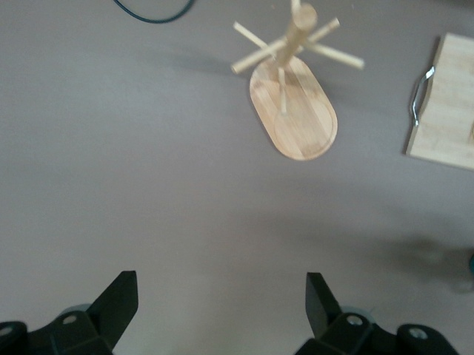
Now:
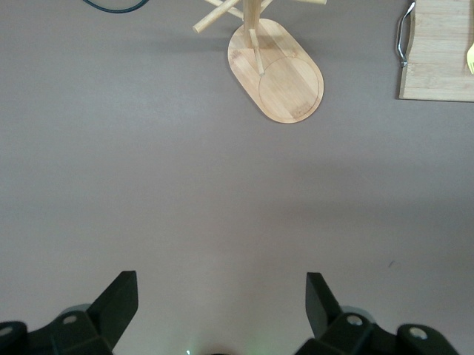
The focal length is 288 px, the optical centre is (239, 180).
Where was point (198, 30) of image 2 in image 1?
[235, 69]
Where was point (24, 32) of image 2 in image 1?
[51, 23]
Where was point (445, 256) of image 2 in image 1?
[424, 311]
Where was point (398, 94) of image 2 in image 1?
[405, 150]
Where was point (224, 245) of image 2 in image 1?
[213, 266]
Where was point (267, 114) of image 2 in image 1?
[278, 147]
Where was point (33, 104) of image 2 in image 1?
[46, 95]
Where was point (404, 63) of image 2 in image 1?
[416, 123]
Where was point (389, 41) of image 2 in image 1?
[405, 99]
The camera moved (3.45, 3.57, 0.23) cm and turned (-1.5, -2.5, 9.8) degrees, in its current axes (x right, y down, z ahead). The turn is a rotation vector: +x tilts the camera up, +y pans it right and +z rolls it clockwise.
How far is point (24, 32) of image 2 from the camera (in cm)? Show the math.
In image 1: (51, 23)
Lens distortion: small
Corrected for the turn = (51, 23) rotated by (1.5, 2.5, -9.8) degrees = (42, 51)
Disparity in y = 51 - 32 = 19 px
Pixels from centre = 51 - 180 = -129 px
Depth = (focal length × move down - pixels from centre × move ahead) / disparity = (288 × 3.57 - (-129) × 0.23) / 19 = (1028.16 - (-29.67)) / 19 = 1057.83 / 19 = 55.7 cm
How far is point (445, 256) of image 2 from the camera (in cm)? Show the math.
In image 1: (424, 311)
Lens distortion: small
Corrected for the turn = (424, 311) rotated by (1.5, 2.5, -9.8) degrees = (460, 271)
Disparity in x = 460 - 445 = 15 px
Pixels from centre = 460 - 239 = 221 px
Depth = (focal length × move right - pixels from centre × move ahead) / disparity = (288 × 3.45 - 221 × 0.23) / 15 = (993.6 - 50.83) / 15 = 942.77 / 15 = 62.9 cm
